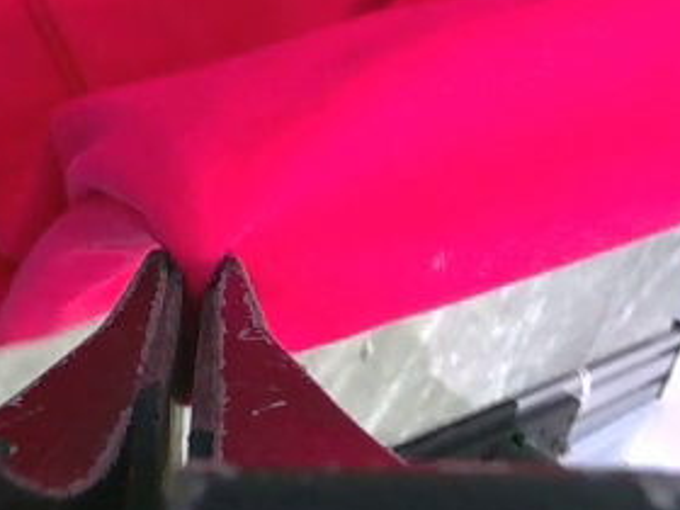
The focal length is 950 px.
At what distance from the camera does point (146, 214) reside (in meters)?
0.14

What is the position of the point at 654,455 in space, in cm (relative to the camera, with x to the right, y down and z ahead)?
(27.1, 17.2, 87.9)

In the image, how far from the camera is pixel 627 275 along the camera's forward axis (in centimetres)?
68.1

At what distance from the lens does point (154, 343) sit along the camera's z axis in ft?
0.34

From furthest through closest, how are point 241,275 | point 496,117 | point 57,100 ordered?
point 57,100 > point 496,117 > point 241,275

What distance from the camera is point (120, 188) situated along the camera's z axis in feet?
0.51

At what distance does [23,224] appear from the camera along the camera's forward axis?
0.24m

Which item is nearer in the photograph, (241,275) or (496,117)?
(241,275)

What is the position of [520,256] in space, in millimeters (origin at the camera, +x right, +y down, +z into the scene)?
(34, 0, 187)

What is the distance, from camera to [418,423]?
0.55 m

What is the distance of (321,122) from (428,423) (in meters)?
0.42

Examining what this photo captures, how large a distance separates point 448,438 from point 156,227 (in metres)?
0.46

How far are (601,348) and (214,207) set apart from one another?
1.989ft

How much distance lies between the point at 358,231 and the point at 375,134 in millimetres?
17

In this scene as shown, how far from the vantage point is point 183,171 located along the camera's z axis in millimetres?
148

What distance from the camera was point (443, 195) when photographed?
0.17m

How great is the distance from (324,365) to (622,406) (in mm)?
437

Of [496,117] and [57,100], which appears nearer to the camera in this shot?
[496,117]

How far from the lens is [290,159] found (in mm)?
154

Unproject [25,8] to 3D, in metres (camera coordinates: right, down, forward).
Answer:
(-0.083, -0.065, 0.239)

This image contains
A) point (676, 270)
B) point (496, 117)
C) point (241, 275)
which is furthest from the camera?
point (676, 270)
